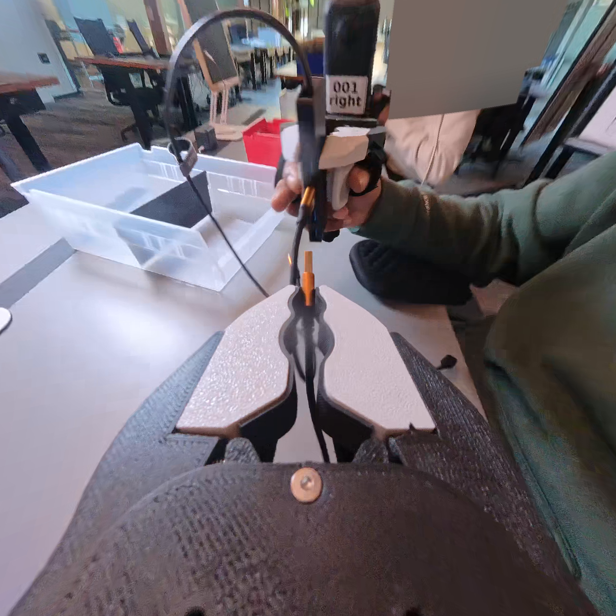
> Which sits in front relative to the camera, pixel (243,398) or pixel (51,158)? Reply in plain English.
When pixel (243,398) and pixel (51,158) are compared by distance to the camera, the closer is pixel (243,398).
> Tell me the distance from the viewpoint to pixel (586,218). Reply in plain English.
Along the camera's viewing axis, pixel (586,218) is 27.6 cm out.
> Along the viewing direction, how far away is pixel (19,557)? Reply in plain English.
Seen from the camera, pixel (19,557) lies at a depth of 17.6 cm.
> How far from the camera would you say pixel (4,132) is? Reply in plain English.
From the viewpoint of this photo, pixel (4,132) is 250.7 cm away.
